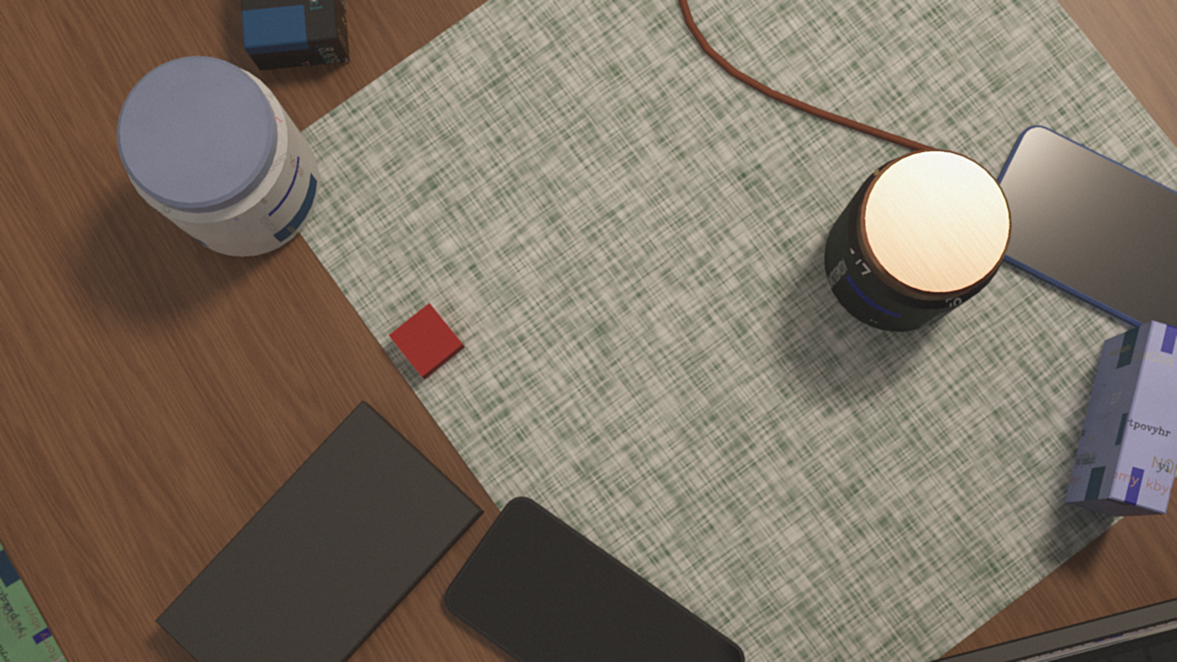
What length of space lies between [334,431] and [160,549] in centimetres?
11.2

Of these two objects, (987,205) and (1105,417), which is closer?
(987,205)

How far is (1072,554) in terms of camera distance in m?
0.781

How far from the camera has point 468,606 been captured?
0.771 meters

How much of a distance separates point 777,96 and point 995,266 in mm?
169

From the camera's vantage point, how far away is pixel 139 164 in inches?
27.55

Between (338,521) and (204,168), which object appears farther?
(338,521)

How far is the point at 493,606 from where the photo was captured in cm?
77.1

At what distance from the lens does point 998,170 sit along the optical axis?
809mm

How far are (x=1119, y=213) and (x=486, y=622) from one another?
0.386 meters

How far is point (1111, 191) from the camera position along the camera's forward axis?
798 millimetres

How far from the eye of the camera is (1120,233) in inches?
31.30

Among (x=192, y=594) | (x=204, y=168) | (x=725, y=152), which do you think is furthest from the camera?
(x=725, y=152)

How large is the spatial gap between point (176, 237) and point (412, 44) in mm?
160

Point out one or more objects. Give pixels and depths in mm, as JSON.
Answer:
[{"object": "jar", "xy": [218, 155], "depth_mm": 700}, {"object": "block", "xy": [426, 341], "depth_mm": 783}]

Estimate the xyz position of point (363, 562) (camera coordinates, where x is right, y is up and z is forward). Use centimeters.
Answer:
(-11.0, -11.4, 75.6)

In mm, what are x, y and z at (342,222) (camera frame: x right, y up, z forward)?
(-129, 57, 807)

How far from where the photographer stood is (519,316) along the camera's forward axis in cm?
79.9
